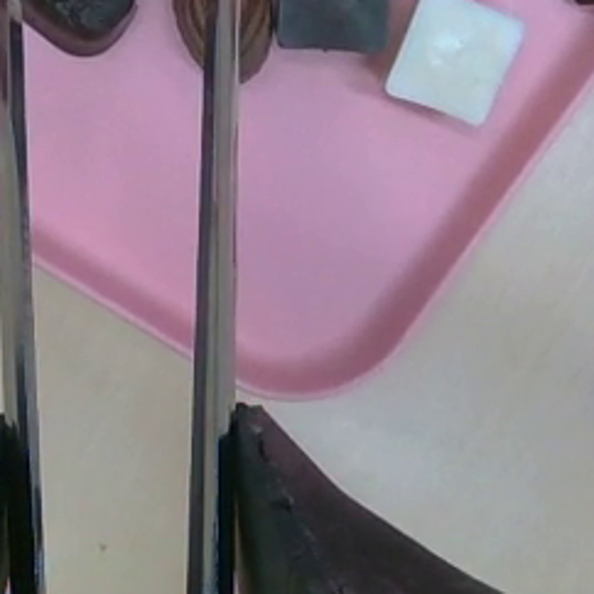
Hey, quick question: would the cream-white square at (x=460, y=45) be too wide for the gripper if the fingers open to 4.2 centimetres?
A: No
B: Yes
A
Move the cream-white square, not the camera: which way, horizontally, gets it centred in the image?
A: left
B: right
A
